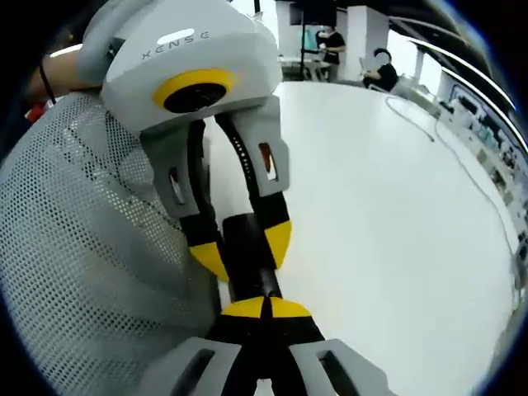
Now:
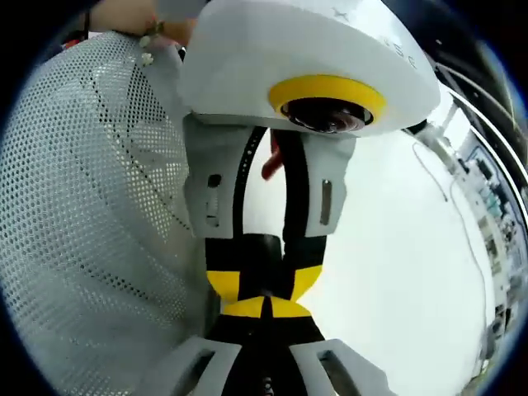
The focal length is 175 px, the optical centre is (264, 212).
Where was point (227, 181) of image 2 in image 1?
[181, 169]
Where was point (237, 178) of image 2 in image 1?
[188, 165]
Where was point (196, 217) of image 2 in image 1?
[169, 207]
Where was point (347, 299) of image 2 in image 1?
[344, 255]
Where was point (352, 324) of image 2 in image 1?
[357, 280]
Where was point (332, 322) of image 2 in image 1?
[334, 281]
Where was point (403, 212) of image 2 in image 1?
[386, 161]
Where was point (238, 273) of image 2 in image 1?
[214, 244]
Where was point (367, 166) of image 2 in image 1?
[338, 130]
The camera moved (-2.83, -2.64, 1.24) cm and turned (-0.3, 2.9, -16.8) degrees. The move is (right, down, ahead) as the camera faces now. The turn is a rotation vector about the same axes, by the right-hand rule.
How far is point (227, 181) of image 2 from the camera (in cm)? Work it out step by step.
In image 1: (181, 169)
Lens distortion: too large to triangulate
Estimated depth ~ 8.0 cm
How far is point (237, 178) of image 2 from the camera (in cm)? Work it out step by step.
In image 1: (188, 165)
Lens distortion: too large to triangulate
Estimated depth ~ 8.1 cm
